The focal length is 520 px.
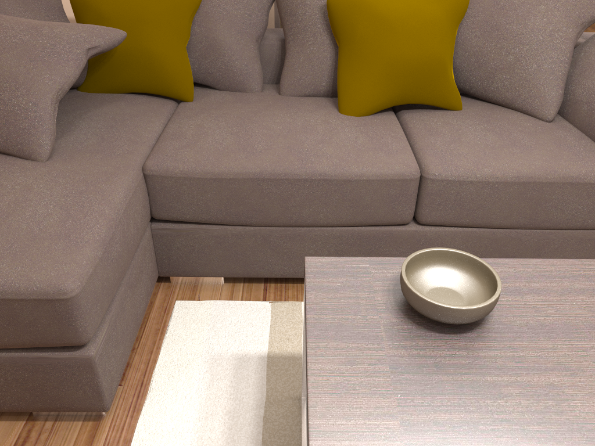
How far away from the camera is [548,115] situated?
2097 mm

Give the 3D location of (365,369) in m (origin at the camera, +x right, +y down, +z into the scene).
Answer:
(0.14, 0.29, 1.03)

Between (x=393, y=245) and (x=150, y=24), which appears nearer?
(x=393, y=245)

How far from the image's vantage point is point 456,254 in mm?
1239

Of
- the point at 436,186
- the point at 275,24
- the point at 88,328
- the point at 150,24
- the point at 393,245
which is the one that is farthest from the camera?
the point at 275,24

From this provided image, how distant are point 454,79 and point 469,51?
0.15 m

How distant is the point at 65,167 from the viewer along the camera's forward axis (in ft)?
5.66

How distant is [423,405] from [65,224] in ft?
3.56

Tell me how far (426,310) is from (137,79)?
1776mm

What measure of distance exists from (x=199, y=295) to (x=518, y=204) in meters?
1.26

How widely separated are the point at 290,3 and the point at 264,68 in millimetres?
358

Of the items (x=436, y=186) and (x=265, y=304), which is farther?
(x=265, y=304)

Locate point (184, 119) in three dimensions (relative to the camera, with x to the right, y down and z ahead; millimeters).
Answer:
(-472, -431, 2151)

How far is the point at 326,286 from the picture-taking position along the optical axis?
1.25 metres

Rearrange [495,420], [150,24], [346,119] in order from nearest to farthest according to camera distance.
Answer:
[495,420] < [346,119] < [150,24]

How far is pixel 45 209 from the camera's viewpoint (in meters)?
1.51

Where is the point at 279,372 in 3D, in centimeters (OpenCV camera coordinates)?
(-6, 50, 172)

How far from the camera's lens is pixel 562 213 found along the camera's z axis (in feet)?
6.23

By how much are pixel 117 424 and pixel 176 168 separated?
0.85m

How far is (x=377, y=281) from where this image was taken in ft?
4.14

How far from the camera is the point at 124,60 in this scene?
2281 millimetres

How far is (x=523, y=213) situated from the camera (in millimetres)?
1896

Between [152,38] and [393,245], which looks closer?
[393,245]
